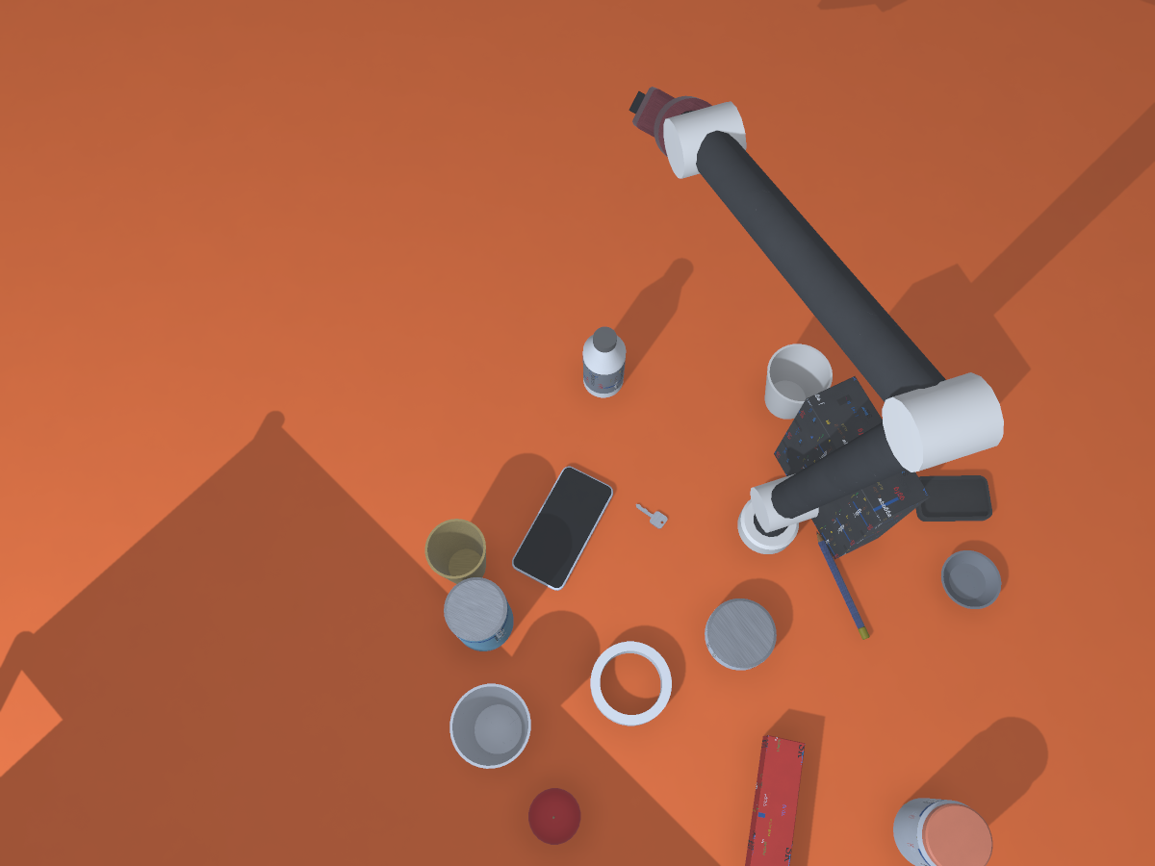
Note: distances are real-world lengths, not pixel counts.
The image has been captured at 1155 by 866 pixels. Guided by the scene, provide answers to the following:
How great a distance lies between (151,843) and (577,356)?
805 mm

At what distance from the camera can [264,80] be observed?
1490mm

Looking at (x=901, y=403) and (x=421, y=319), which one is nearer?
(x=901, y=403)

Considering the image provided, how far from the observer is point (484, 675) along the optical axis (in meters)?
1.180

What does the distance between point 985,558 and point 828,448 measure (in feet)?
0.976

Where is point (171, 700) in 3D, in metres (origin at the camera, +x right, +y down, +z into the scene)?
(-0.503, 0.331, 1.174)

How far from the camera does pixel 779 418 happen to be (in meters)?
1.291

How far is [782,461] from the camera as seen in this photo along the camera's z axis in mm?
1254

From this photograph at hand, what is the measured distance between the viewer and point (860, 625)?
46.72 inches

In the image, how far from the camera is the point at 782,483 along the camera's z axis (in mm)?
1061

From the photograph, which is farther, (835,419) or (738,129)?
(835,419)

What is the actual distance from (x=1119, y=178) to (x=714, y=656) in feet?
3.115

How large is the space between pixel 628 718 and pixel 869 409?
463mm

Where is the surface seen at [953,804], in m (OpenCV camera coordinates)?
(0.406, 0.402, 1.022)

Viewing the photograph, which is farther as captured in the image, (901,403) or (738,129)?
(738,129)

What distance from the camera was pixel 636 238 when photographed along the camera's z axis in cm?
138.8

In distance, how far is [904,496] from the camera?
104.3cm

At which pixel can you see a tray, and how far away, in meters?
(955,498), 1.247 meters

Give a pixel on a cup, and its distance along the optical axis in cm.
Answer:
(490, 725), 115.6 cm
